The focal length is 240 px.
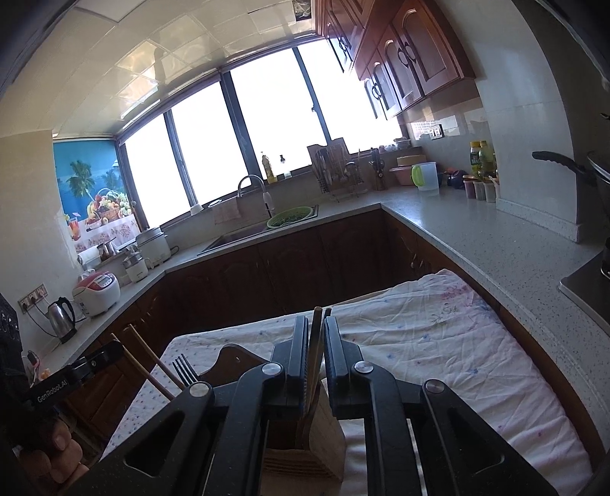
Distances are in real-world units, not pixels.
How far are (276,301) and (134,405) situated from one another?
1.084 m

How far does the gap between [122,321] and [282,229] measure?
1.029m

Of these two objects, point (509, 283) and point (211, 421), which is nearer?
point (211, 421)

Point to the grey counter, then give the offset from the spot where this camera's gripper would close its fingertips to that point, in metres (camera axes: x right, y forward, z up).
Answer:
[495, 243], offset (0.436, 0.296, 0.079)

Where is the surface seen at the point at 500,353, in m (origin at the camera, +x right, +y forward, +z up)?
(0.286, 0.246, -0.138)

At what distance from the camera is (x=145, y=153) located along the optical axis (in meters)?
1.741

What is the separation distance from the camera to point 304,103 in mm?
1603

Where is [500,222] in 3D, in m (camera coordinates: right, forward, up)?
(0.554, 0.511, 0.116)

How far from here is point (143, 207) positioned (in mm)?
1943

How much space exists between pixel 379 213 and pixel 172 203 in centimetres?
186.7

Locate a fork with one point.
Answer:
(185, 370)

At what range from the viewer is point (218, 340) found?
52.6cm

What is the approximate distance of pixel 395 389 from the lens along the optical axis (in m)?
0.065

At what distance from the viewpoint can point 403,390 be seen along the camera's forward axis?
0.068 metres

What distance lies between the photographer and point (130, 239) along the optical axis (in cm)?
177.7

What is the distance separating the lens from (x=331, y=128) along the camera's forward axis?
1.676 metres

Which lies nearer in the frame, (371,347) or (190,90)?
(371,347)

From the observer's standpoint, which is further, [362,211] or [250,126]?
[250,126]

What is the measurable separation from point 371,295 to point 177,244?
1.932 meters
